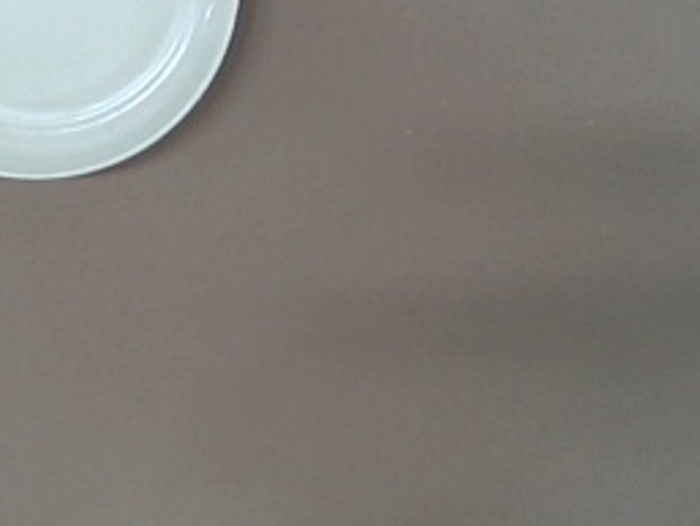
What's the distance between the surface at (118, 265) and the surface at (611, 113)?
about 0.267 m
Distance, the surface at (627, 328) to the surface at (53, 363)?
about 0.312 m
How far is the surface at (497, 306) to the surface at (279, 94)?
about 0.165 m
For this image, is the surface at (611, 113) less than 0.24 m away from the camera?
nope
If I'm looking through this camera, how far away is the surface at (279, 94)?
about 0.528 m
